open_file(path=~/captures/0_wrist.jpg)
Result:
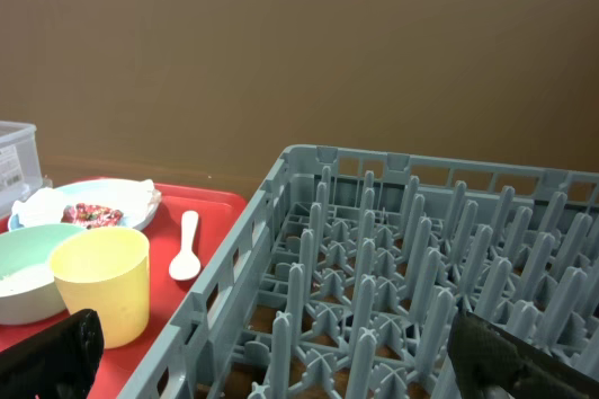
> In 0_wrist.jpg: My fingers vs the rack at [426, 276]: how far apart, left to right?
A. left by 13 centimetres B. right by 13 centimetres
B
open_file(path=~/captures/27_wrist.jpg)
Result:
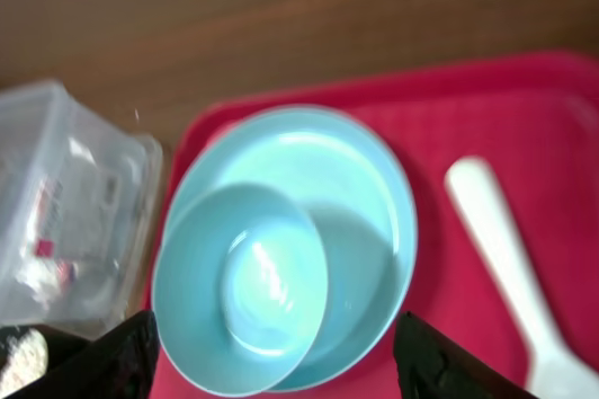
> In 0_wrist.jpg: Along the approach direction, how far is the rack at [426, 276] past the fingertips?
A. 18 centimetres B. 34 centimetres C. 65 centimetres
A
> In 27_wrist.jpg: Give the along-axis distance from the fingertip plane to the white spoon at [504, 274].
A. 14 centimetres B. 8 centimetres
B
